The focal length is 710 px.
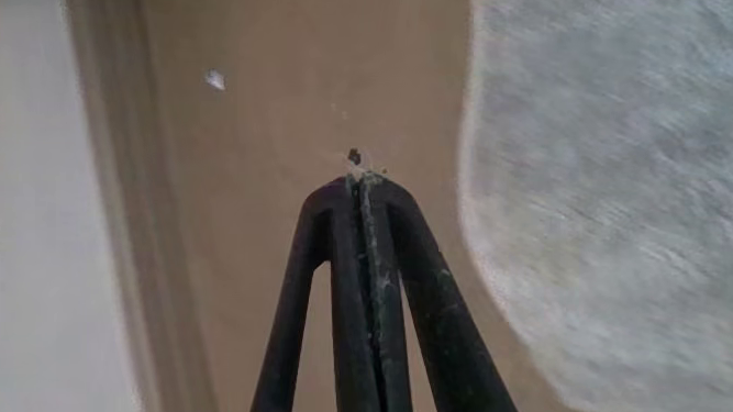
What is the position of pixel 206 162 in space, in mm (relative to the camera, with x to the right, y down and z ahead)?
(-151, -40, 653)

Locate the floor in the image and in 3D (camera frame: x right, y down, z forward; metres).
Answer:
(299, 48), at (-0.051, -0.115, 0.524)

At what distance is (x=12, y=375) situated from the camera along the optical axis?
0.556 m

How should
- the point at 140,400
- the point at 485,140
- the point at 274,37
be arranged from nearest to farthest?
the point at 485,140, the point at 274,37, the point at 140,400

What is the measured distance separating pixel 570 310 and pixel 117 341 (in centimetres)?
42.5

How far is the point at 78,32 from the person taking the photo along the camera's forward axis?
24.87 inches

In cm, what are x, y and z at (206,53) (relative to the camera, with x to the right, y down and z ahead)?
(-14.4, -13.5, 62.4)

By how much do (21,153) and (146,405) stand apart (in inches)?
9.87

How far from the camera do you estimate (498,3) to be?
366 mm

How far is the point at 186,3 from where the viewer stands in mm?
630

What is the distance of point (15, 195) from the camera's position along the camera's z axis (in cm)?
57.8

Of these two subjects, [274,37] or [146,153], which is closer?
[274,37]

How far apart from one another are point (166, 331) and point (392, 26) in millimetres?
362

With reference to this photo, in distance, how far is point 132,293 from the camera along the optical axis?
63.0 centimetres

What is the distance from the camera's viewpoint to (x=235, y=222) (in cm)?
62.5

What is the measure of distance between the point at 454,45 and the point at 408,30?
0.040 m

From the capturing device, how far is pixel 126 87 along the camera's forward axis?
2.123 ft

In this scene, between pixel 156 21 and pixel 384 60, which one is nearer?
pixel 384 60
